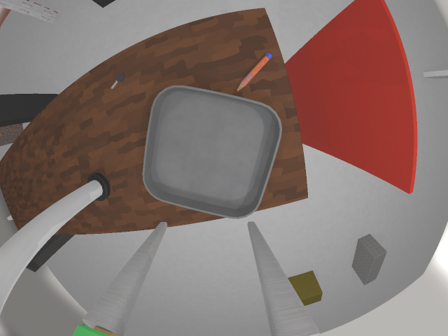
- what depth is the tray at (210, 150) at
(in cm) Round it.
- Looks like 43 cm.
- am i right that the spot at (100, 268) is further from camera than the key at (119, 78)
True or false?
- True
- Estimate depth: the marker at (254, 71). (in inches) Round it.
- Approximately 14 in.
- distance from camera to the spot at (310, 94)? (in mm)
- About 800 mm from the camera.
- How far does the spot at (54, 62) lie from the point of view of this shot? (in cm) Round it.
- About 111 cm.
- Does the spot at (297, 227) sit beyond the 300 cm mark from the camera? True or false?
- False
